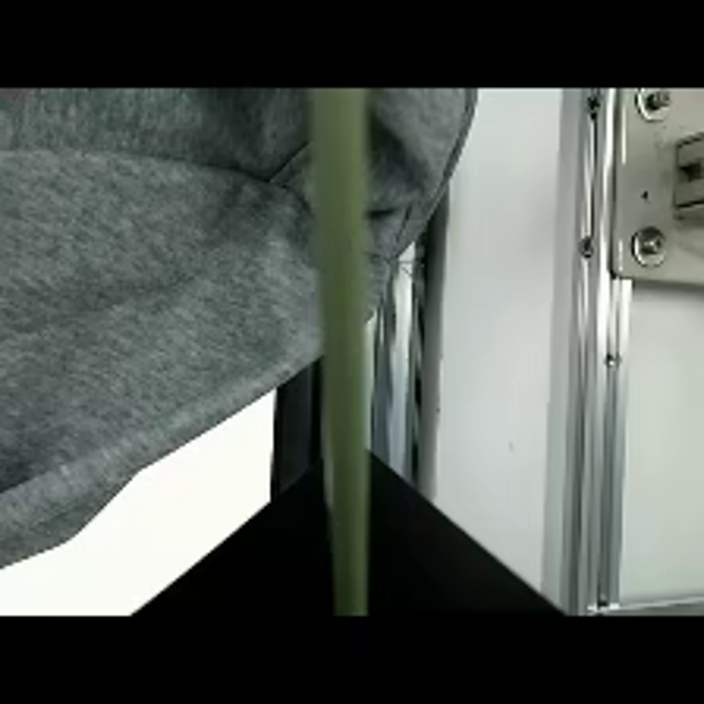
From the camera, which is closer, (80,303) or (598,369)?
(80,303)

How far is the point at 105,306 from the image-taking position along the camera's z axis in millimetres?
258

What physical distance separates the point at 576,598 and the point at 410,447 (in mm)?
109

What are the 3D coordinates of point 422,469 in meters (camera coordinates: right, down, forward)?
(0.042, 0.047, 0.336)

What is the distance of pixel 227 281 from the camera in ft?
0.945

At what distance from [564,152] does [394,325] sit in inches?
4.83

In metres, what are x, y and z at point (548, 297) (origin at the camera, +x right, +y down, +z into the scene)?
(0.105, -0.032, 0.359)

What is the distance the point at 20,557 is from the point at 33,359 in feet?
0.241

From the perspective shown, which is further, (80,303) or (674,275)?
(674,275)

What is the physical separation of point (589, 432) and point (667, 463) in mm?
57

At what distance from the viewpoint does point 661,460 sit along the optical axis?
0.383m

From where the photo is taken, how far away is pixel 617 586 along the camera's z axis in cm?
35.6

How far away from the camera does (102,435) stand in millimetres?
272

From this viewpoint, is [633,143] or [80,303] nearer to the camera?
[80,303]

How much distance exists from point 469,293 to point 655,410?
0.121 metres

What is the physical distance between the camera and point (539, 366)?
35.8 centimetres

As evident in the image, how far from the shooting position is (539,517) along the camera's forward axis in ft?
1.179

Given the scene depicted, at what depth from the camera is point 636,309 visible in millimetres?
373

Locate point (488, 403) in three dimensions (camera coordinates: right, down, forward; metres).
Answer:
(0.074, 0.018, 0.348)

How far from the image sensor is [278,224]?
298mm

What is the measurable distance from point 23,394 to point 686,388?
317mm
